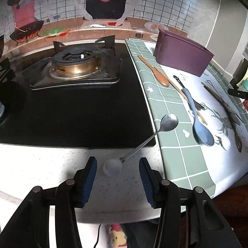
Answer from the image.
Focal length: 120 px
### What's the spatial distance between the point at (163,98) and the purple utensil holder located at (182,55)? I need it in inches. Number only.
7.5

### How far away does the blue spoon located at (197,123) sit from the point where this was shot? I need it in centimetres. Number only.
19.9

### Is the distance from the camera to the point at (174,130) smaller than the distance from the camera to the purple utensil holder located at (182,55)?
yes

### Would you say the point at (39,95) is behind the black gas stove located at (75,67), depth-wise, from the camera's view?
no

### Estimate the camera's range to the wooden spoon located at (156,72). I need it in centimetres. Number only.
27.0

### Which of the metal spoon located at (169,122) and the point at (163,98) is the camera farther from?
point at (163,98)

